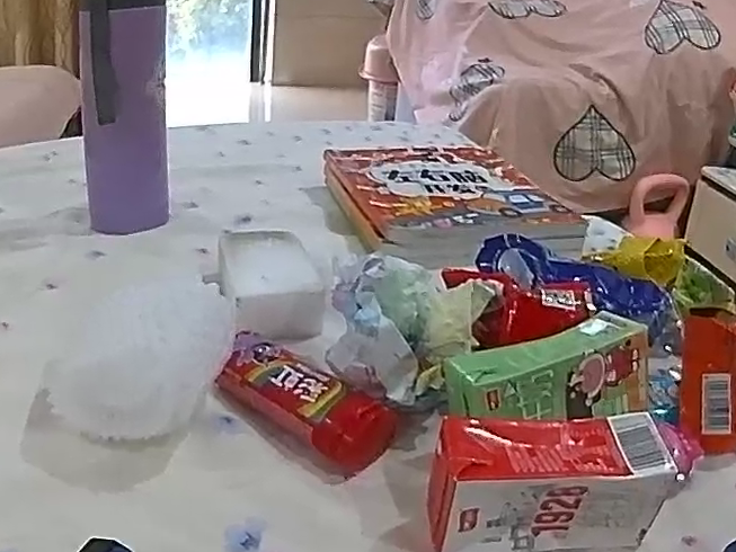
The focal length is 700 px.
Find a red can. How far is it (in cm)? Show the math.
Pixel: (266, 377)
Edge pixels: (287, 433), (326, 372)
Size in the image = sqrt((326 - 287)**2 + (433 - 372)**2) = 72 px
True size ~ 3.1 cm
Depth = focal length * true size / size in the image = 700 * 3.1 / 72 = 30.1 cm
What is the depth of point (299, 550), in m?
0.247
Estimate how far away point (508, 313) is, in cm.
32.1
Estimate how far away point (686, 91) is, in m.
1.523
